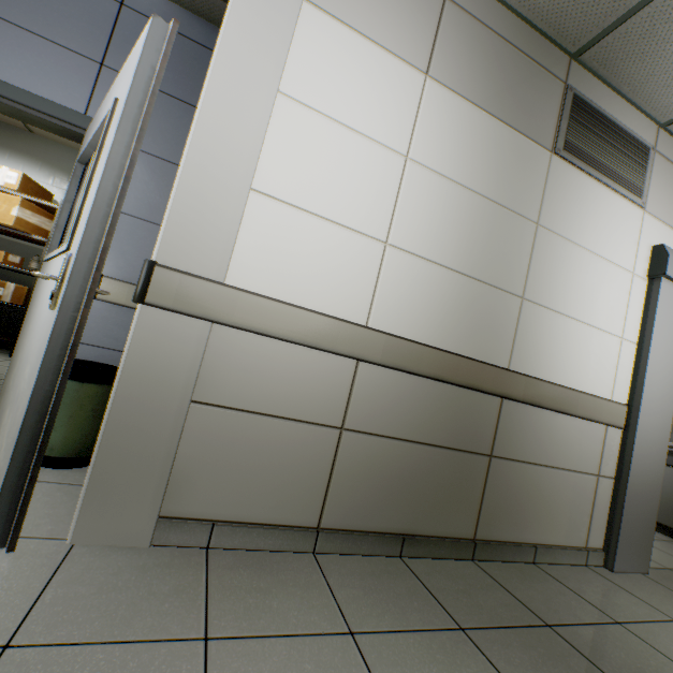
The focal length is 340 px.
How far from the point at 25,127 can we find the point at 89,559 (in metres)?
6.73

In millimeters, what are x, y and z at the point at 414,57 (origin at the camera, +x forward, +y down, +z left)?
(1904, -1542, -433)

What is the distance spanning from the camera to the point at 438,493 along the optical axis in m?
1.95

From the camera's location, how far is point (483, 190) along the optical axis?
207 cm

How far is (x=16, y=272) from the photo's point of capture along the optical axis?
524cm

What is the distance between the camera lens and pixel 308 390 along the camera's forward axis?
1.69 meters

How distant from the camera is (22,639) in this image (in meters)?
0.92

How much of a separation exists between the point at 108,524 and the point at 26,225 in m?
5.22

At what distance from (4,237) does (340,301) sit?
6271 millimetres

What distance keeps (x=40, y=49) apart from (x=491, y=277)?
3354mm

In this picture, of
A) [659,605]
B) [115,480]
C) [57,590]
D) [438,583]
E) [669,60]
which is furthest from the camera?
[669,60]

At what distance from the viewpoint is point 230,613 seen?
1178 millimetres

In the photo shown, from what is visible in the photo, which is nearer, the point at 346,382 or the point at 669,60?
the point at 346,382

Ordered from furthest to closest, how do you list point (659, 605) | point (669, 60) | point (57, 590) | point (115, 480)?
point (669, 60), point (659, 605), point (115, 480), point (57, 590)

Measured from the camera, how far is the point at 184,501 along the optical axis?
1.50 m

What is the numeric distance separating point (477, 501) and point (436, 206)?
175 cm

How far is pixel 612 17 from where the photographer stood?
203 centimetres

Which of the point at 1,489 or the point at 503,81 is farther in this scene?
the point at 503,81

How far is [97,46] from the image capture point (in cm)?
246

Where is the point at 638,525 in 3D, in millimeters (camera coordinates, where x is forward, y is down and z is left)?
(2428, 1346, -2148)

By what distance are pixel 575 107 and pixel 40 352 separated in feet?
10.9

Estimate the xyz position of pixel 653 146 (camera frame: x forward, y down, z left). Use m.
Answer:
(2.61, -1.45, -2.41)

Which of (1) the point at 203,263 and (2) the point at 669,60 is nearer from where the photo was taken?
(1) the point at 203,263
